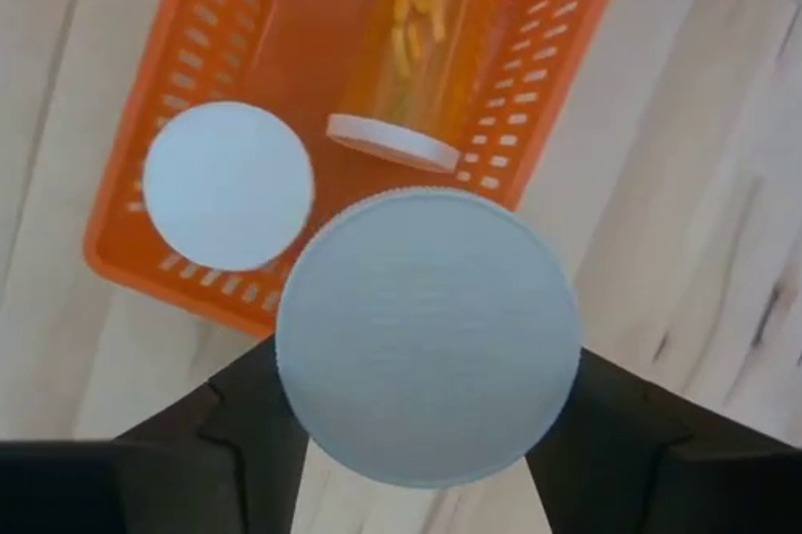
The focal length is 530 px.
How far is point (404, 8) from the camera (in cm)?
17.3
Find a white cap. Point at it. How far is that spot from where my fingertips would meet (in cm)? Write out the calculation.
Where the fingertips would meet: pixel (411, 336), depth ~ 10.9 cm
White cap: pixel (226, 170), depth ~ 13.8 cm
Ahead = object depth - fingertip depth = 13.8 - 10.9 = 2.9 cm
Right of the fingertips ~ -4.6 cm
Down from the fingertips ~ -3.9 cm
Straight-line distance = sqrt(ahead**2 + right**2 + down**2) = sqrt(2.9**2 + (-4.6)**2 + (-3.9)**2) = 6.7 cm
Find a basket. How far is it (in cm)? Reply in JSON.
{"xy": [255, 34], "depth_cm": 19.2}
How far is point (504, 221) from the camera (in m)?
0.077
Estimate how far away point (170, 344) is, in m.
0.217
